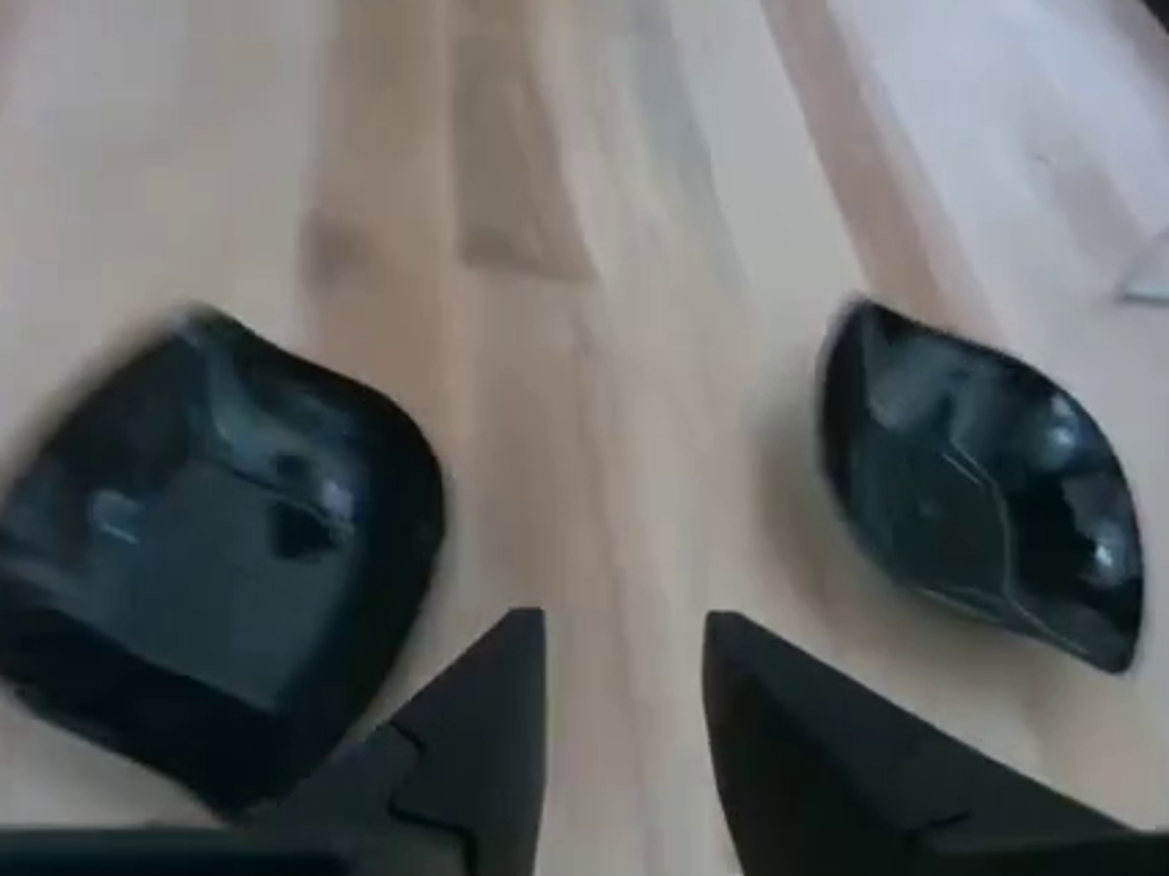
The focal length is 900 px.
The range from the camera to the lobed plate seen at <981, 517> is 21.6cm.
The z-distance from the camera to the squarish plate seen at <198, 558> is 18.7cm.
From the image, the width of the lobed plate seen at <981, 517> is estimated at 8.1cm.
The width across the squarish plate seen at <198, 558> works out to 8.0cm.
